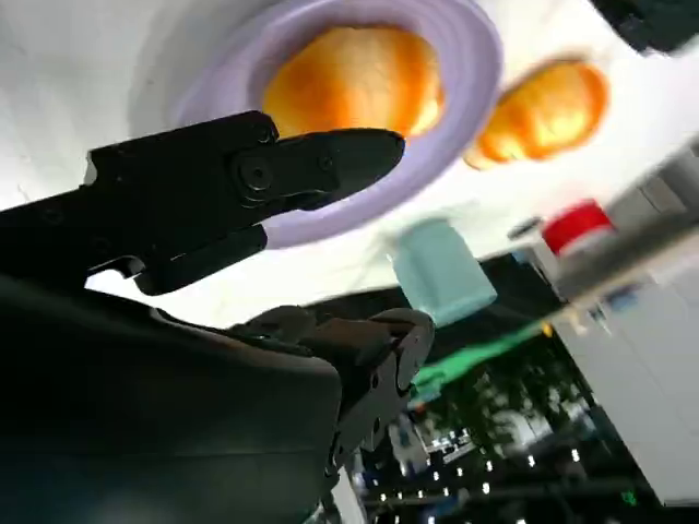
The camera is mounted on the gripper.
For this photo, is the bread at (355,76) or the spot at pixel (671,404) closer to the camera?
Answer: The bread at (355,76)
Where along the depth axis is the spot at pixel (457,467), counting from the camera? Give it in m.
Answer: 4.22 m
Give the depth of the spot at pixel (358,119) relative to the camera. Give it in m.
Answer: 0.19 m
If you measured straight from the spot at pixel (457,467) to the bread at (355,76) with a ruler, what would you get? Give it in m.
Answer: 4.67 m
